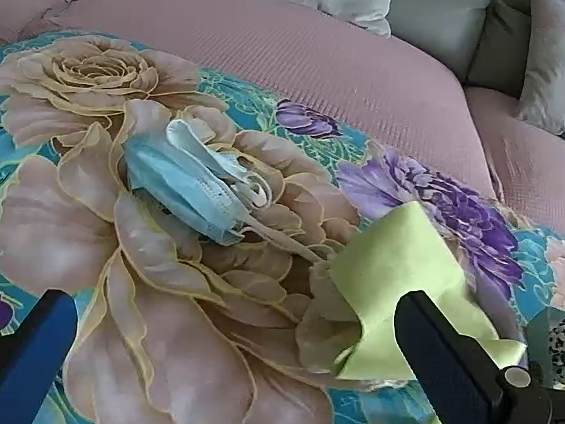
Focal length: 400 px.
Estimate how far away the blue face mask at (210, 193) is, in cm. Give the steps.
True span ≈ 12.6 cm
Opposite edges: (132, 136), (291, 252)
Span in the image = √((291 - 132)² + (252 - 136)²) = 197 px
Depth = focal length × true span / span in the image = 400 × 12.6 / 197 = 25.6 cm
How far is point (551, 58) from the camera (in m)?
0.612
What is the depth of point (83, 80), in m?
0.362
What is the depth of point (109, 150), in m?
0.294
